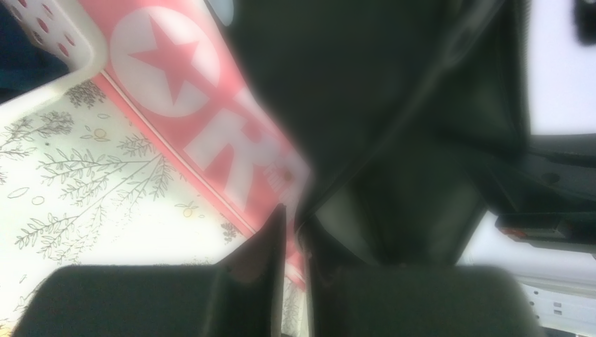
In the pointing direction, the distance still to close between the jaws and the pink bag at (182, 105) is 135mm.
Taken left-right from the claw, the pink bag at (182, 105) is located 101mm to the left.
